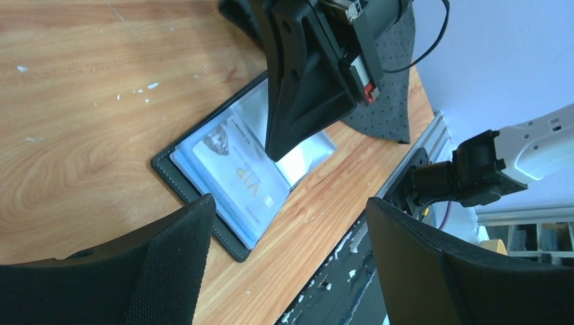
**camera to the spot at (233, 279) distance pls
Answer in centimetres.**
The z-distance from the camera to the spot at (233, 279) is 22.5 centimetres.

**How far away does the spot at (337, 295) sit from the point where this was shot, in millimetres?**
The depth of the spot at (337, 295) is 307 millimetres.

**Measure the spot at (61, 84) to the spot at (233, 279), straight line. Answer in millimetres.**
Between the spot at (61, 84) and the spot at (233, 279), the distance is 173 millimetres.

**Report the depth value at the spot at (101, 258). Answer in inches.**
From where the picture was taken, the spot at (101, 258) is about 2.8 inches away.

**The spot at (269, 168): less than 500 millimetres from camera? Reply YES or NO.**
YES

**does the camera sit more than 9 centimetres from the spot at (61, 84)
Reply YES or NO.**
YES

